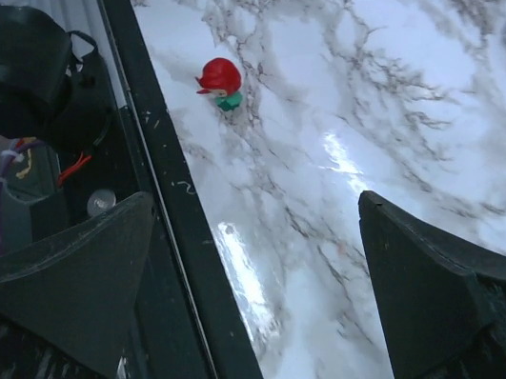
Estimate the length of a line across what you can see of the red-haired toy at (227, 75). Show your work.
Actual span ≈ 3.2 cm
Endpoints: (214, 95), (235, 65)
Span in pixels = √((235 − 214)² + (95 − 65)²) = 37 px
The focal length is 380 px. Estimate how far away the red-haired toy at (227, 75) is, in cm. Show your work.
Distance from the camera = focal length × actual span ÷ span in pixels = 380 × 3.2 ÷ 37 = 32.9 cm
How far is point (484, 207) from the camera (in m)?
0.273
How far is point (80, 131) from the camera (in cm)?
34.4
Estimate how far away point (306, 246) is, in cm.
29.2
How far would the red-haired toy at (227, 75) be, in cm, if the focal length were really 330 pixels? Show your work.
Distance from the camera = focal length × actual span ÷ span in pixels = 330 × 3.2 ÷ 37 = 28.5 cm
